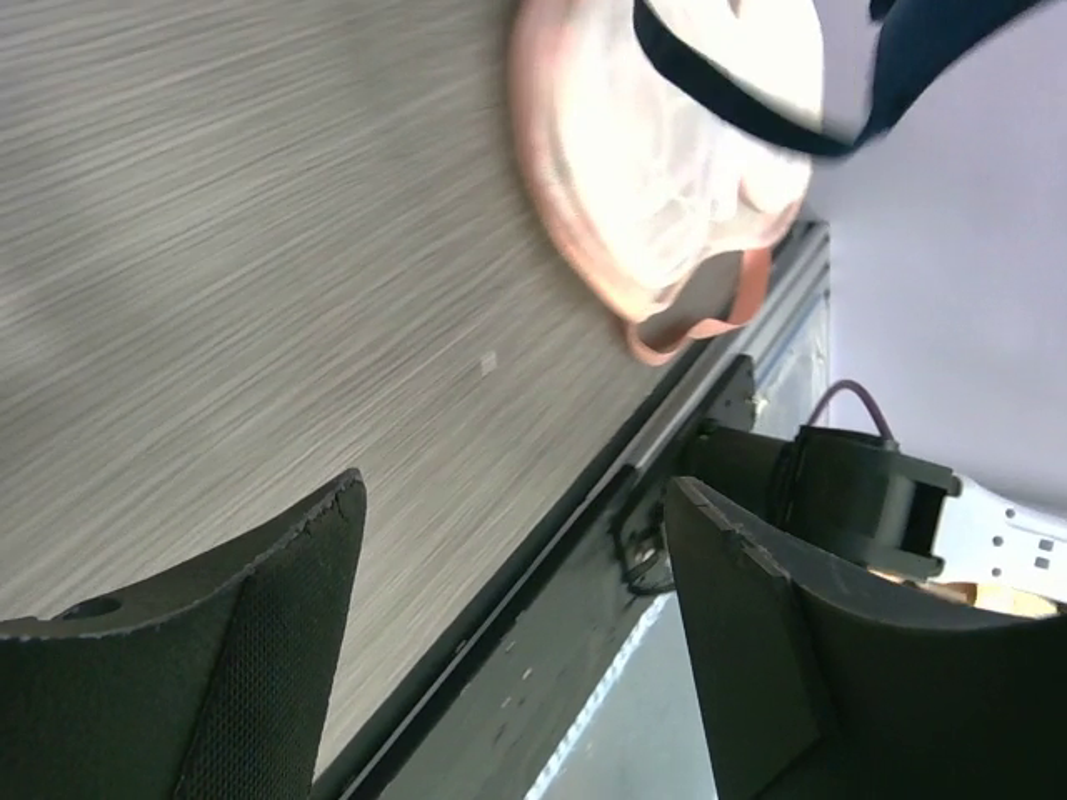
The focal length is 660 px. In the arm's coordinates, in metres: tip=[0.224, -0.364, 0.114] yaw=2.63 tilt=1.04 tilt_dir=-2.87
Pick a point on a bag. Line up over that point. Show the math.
Bag: pixel (646, 187)
Spot straight below the gripper: (282, 417)
Offset right in the picture ≈ 0.173 m
Offset up in the picture ≈ 0.082 m
Picture right, in the arm's axes = (cos(yaw), sin(yaw)) = (cos(2.63), sin(2.63)) = (-0.872, 0.490)
Picture up, in the arm's axes = (-sin(yaw), cos(yaw)) = (-0.490, -0.872)
Move = offset right · picture right + offset up · picture up = 0.173 · (-0.872, 0.490) + 0.082 · (-0.490, -0.872) = (-0.191, 0.013) m
Goal = tip + move = (0.224, -0.364) + (-0.191, 0.013) = (0.033, -0.351) m
Distance to move = √((-0.191)² + 0.013²) = 0.191 m
Lined up before moving (within 0.02 m)? 0.191 ≥ 0.02, so no
